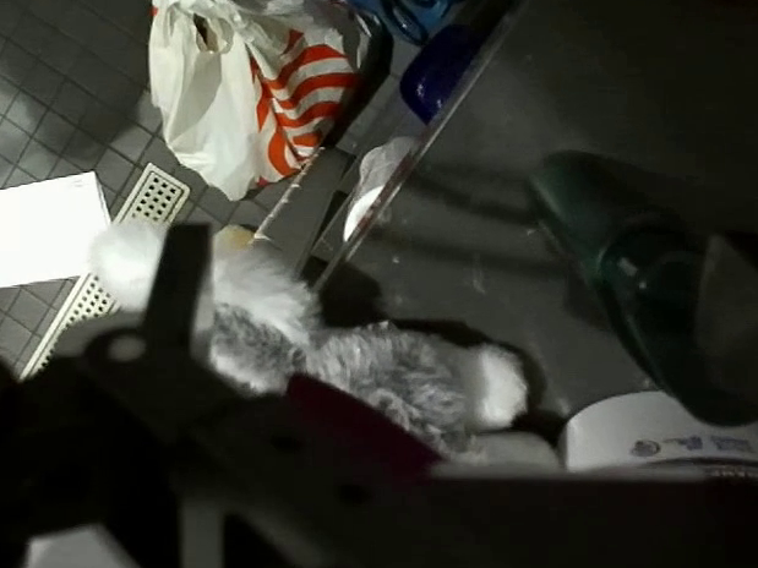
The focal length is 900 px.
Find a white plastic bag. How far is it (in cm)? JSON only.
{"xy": [247, 63], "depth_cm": 105.3}
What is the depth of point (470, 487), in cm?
9.1
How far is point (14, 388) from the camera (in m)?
0.107
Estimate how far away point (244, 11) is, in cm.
92.1
